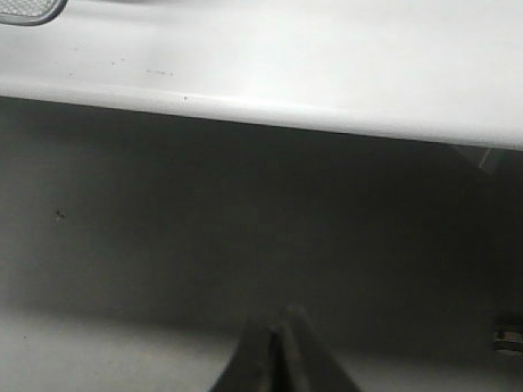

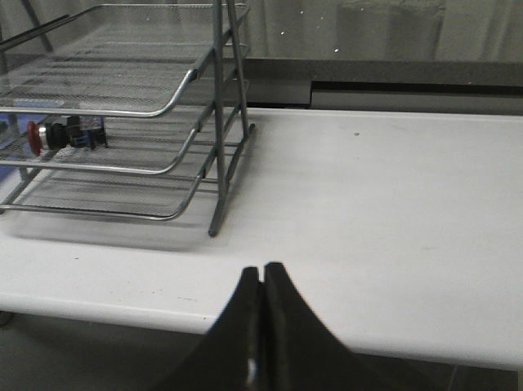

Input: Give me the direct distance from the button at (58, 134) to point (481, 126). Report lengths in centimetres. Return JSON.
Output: {"estimate_cm": 64}
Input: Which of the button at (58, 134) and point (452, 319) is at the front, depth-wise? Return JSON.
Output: {"estimate": "point (452, 319)"}
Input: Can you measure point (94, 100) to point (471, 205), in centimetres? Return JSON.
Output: {"estimate_cm": 46}
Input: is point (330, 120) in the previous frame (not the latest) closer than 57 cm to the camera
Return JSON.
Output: {"estimate": true}
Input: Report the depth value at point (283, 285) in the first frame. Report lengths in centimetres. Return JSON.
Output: {"estimate_cm": 111}
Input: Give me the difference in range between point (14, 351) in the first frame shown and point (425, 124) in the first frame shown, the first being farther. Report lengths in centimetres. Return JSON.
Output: {"estimate_cm": 68}
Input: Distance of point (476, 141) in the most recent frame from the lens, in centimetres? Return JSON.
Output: {"estimate_cm": 64}
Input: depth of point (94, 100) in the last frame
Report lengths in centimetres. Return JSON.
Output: {"estimate_cm": 42}
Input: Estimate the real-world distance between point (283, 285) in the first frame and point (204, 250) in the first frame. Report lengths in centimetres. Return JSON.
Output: {"estimate_cm": 18}
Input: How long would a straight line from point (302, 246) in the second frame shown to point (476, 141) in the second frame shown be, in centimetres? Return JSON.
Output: {"estimate_cm": 37}
